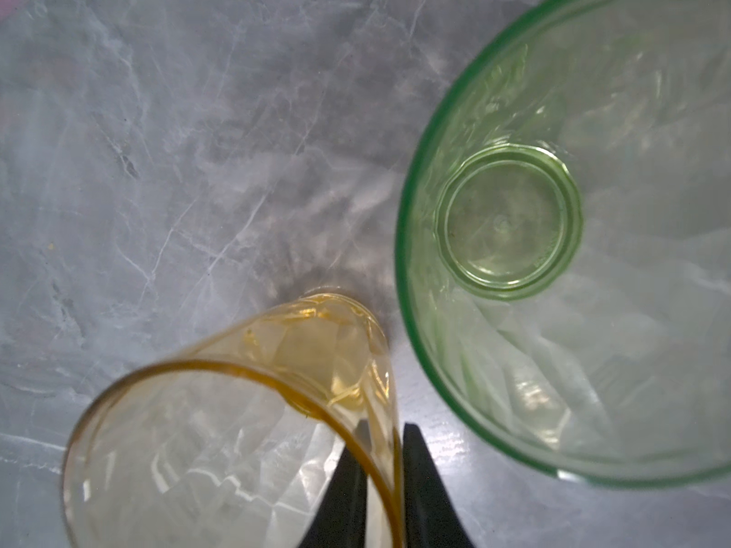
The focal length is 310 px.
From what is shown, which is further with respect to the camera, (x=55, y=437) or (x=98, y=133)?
(x=55, y=437)

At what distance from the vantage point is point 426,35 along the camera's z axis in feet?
0.420

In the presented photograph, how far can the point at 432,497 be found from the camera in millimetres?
66

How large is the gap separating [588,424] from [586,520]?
5.2 cm

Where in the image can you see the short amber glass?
(228, 428)

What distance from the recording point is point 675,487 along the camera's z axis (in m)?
0.146

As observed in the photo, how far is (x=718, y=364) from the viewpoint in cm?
13.3

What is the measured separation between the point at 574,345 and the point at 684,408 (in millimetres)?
59

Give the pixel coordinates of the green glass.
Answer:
(511,222)

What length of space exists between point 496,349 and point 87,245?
221 mm

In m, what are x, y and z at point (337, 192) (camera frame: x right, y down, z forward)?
(-0.012, -0.037, 0.147)

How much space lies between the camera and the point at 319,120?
0.142 m

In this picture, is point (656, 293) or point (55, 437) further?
point (55, 437)

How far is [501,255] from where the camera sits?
139 millimetres

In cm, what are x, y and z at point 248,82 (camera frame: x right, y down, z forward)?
(-5.4, -8.4, 14.4)

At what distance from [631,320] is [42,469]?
13.66 inches

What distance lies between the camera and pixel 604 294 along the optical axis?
0.444 ft

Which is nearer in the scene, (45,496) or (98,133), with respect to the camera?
(98,133)

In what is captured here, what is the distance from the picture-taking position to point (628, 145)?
0.402ft
